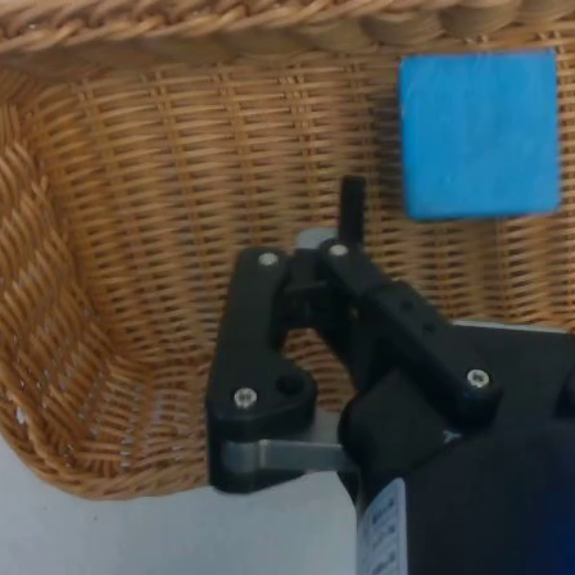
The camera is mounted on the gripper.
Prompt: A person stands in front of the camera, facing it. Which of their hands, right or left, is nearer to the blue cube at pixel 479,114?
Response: Left

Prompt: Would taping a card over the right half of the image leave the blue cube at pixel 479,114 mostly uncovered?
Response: No

